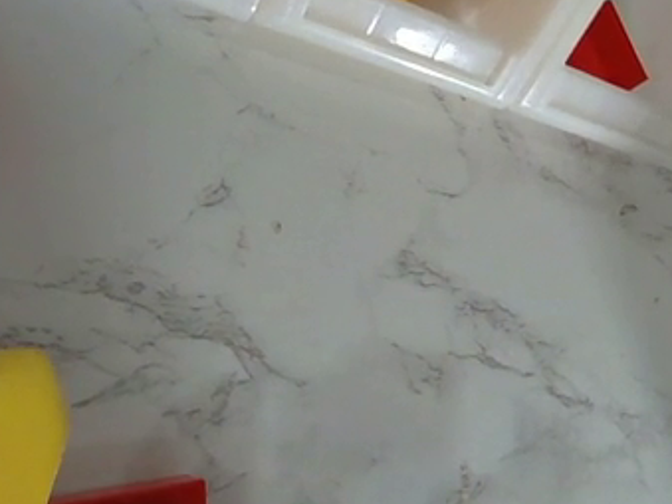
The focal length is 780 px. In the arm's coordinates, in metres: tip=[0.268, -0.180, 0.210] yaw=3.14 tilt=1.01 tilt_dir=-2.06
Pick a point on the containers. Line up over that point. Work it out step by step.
Containers: pixel (288, 8)
Going straight down, the gripper lands at: (86, 402)
Gap right in the picture ≈ 0.043 m
Gap up in the picture ≈ 0.140 m
Picture right, in the arm's axes = (cos(yaw), sin(yaw)) = (cos(3.14), sin(3.14)) = (-1.000, 0.002)
Picture up, in the arm's axes = (-sin(yaw), cos(yaw)) = (-0.002, -1.000)
Move = gap right × picture right + gap up × picture up = 0.043 × (-1.000, 0.002) + 0.140 × (-0.002, -1.000) = (-0.043, -0.140) m
Target = tip + move = (0.268, -0.180) + (-0.043, -0.140) = (0.225, -0.320) m
Length of the move = √((-0.043)² + (-0.140)²) = 0.146 m
Lined up to begin with (within 0.02 m)? 0.146 ≥ 0.02, so no
